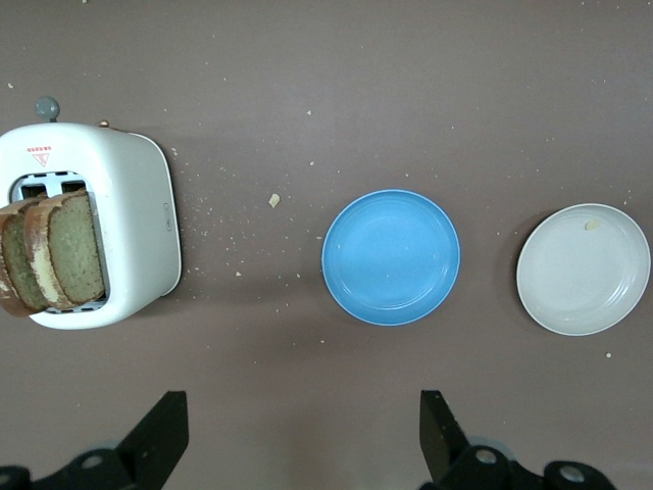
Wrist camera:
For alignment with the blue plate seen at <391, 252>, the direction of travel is right.
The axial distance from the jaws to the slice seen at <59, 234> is 198 millimetres.
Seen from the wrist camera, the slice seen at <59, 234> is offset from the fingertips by 236 millimetres to the left.
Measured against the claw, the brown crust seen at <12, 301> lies left.
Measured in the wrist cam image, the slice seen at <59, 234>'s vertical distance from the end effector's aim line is 59 millimetres up.
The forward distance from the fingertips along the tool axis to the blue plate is 420 millimetres.
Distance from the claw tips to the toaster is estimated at 390 millimetres.
